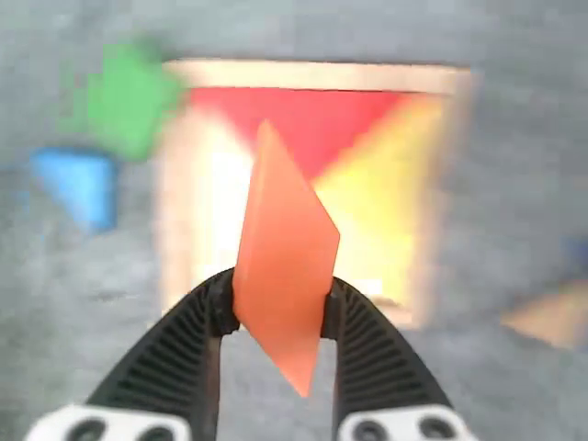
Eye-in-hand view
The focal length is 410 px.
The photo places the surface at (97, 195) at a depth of 19 centimeters.
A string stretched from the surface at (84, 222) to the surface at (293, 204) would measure 14 centimeters.
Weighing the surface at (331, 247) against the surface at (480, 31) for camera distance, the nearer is the surface at (331, 247).
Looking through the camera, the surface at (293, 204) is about 11 centimeters away.
